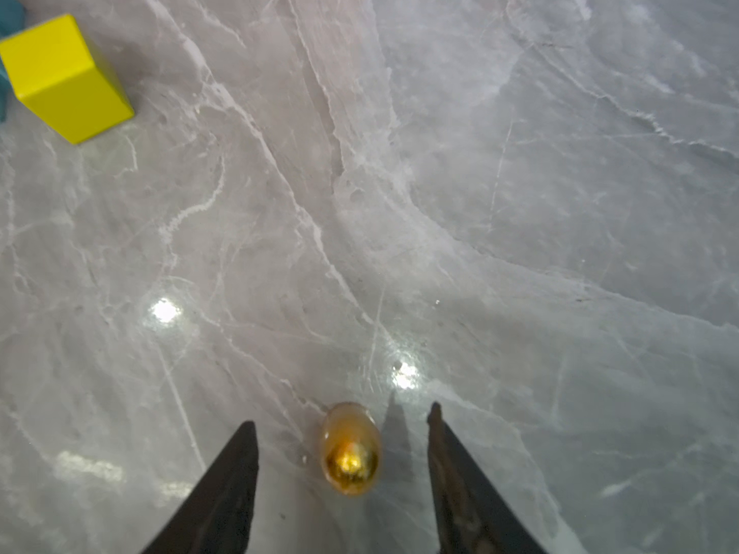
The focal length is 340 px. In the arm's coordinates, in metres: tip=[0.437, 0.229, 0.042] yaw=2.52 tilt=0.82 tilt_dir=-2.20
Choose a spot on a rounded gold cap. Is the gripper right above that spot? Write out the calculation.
Rounded gold cap: pixel (349, 448)
Spot straight below the gripper: (345, 439)
Error right in the image ≈ 0.001 m
Error up in the image ≈ -0.001 m
Image right, in the arm's axes = (cos(yaw), sin(yaw)) = (cos(2.52), sin(2.52)) = (-0.813, 0.582)
Image up, in the arm's axes = (-sin(yaw), cos(yaw)) = (-0.582, -0.813)
Move = error right × image right + error up × image up = 0.001 × (-0.813, 0.582) + (-0.001) × (-0.582, -0.813) = (0.000, 0.001) m
Goal = tip + move = (0.437, 0.229) + (0.000, 0.001) = (0.437, 0.230) m
Length of the move = √(0.000² + 0.001²) = 0.001 m
Lined up (within 0.02 m)? 0.001 < 0.02, so yes
